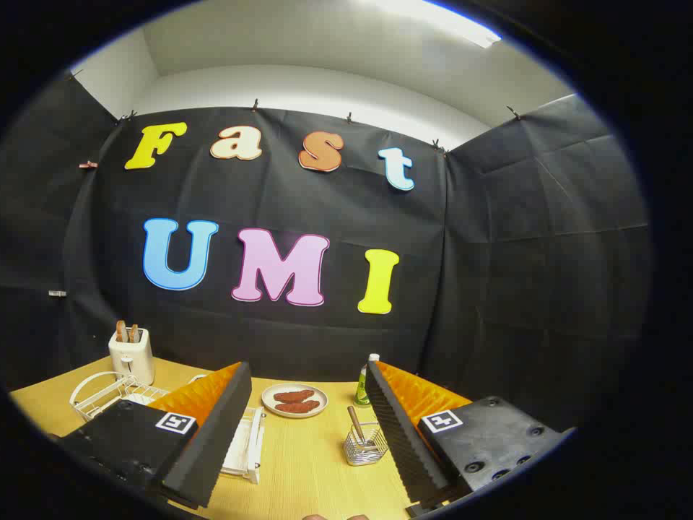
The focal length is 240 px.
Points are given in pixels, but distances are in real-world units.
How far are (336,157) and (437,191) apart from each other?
566 mm

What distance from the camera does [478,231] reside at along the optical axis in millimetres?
963

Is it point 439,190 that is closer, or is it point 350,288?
point 350,288

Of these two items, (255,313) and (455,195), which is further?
(455,195)

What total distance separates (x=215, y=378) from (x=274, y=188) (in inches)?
35.12

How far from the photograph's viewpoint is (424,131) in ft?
4.038

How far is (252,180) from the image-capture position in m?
0.842

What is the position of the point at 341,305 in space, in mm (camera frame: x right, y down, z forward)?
(-16, 205, 911)

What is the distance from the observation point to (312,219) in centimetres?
91.0

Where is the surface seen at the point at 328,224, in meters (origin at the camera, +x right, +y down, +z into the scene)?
(-0.071, -0.160, 0.928)

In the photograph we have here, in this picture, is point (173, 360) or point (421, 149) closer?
point (173, 360)

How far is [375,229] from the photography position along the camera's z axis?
39.20 inches

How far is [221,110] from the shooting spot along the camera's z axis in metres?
0.811

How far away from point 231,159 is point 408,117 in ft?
3.713

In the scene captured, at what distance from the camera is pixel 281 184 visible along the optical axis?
87.9cm

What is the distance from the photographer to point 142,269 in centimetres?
66.2

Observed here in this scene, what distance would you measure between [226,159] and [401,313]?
106.8 centimetres
